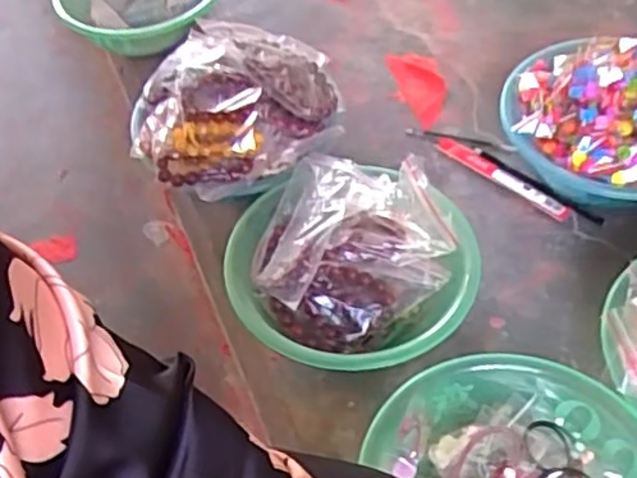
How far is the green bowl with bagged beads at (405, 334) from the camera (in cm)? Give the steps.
Opposite edges: (223, 276), (480, 276)
Real size: about 25.3 cm
Apparent size = 480 - 223 = 257 px
Focal length: about 740 px
Distance from the camera = focal length * real size / apparent size = 740 * 25.3 / 257 = 72.8 cm
